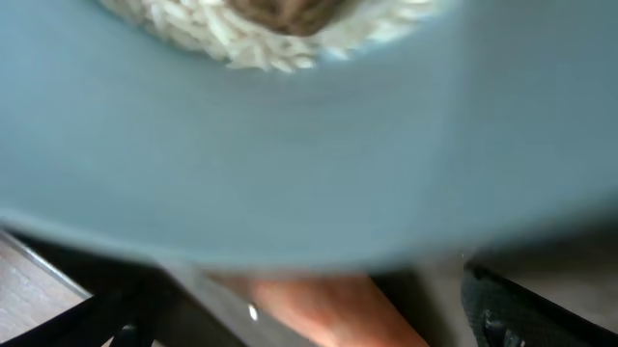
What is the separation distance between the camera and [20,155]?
0.127 feet

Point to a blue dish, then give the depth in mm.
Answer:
(309, 165), 42 mm

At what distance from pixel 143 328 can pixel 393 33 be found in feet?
0.315

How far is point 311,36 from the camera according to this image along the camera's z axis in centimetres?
5.0

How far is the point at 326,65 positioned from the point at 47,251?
0.101 metres

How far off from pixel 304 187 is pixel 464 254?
2.99 inches

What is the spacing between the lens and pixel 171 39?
0.173ft

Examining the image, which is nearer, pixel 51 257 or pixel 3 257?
pixel 51 257

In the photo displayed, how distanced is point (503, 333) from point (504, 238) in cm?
2.6

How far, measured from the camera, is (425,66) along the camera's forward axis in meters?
0.045

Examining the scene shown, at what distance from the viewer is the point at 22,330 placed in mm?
153

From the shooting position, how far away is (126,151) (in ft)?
0.142

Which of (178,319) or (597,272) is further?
(178,319)

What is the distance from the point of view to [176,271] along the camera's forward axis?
0.367ft

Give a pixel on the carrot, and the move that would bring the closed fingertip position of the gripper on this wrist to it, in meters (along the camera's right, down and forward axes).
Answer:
[332,308], offset (0.006, -0.001, -0.019)

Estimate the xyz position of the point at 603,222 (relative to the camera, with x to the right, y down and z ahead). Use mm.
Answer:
(79, 13, 84)

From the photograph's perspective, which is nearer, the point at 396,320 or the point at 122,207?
the point at 122,207

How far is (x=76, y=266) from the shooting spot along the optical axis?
0.097 meters

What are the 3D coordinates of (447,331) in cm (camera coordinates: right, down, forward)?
(5.1, 5.9, 11.7)
